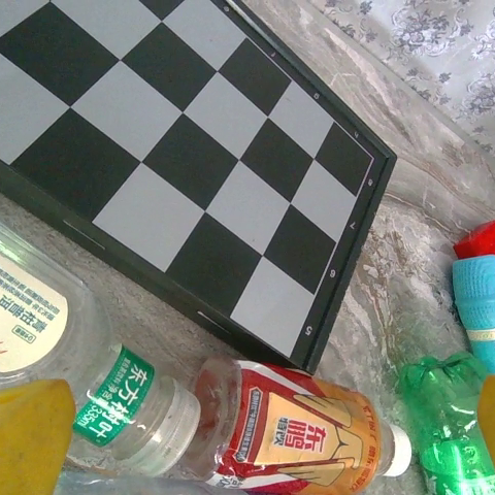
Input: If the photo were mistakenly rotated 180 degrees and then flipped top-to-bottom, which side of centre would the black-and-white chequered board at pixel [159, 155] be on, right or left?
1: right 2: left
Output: 1
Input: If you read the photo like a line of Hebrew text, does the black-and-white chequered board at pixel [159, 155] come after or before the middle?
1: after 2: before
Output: 1
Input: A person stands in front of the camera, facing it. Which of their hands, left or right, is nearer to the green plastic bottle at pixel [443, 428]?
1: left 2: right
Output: 1
